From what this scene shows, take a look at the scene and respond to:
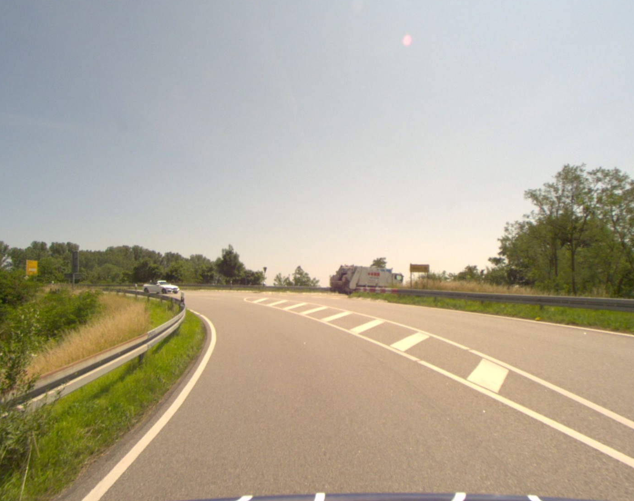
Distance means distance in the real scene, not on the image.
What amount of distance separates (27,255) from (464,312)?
71443mm

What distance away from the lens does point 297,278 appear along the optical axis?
67.0 meters

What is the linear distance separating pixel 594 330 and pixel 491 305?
625 centimetres

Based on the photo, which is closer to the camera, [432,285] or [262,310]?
[262,310]

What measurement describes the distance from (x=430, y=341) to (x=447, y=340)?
1.39ft

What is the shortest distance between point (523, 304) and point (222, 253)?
5467 cm

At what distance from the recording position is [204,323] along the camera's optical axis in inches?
665

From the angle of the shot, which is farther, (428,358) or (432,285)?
(432,285)

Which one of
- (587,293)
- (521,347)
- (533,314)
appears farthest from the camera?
(587,293)

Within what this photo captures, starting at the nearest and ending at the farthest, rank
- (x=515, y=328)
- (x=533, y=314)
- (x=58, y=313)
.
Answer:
(x=515, y=328) < (x=533, y=314) < (x=58, y=313)

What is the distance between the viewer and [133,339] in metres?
12.4

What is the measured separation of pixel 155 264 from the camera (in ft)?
261

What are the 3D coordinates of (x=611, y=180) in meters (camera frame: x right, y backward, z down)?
(15.61, -22.19, -3.63)

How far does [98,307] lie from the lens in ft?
83.4

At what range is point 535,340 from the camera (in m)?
9.80

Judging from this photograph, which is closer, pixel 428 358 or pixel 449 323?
pixel 428 358

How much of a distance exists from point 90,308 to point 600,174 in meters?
27.9

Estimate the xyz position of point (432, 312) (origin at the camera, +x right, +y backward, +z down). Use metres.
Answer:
(5.18, -18.32, 2.81)

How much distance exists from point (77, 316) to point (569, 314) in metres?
24.4

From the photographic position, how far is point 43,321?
21675 millimetres

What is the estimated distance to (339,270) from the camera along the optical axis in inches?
1925

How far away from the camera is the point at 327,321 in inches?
629

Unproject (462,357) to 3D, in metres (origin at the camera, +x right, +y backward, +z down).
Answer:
(2.94, -8.18, 2.18)
